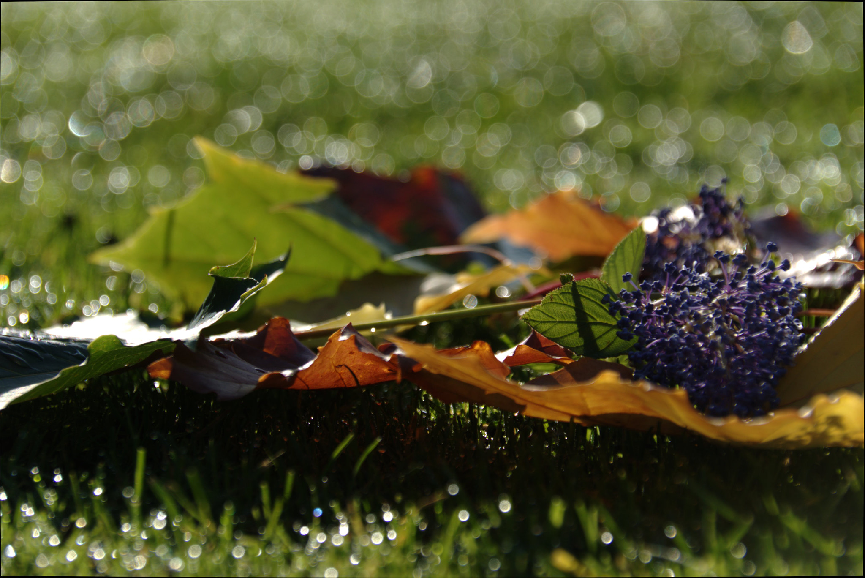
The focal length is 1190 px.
Prompt: How far is the purple flower cluster seen at column 714, row 331 from me, looking through this camera (cm)? A rough figure will do. Leave out the unit.
Response: 36

Prompt: closer one? the thin stalk seen at column 427, row 317 / the green leaf with veins seen at column 241, row 221
Response: thin stalk

Prompt: Give me the width of the purple flower cluster seen at column 714, row 331, please. [cm] A rough figure will do. Leave out the unit.
Response: 6

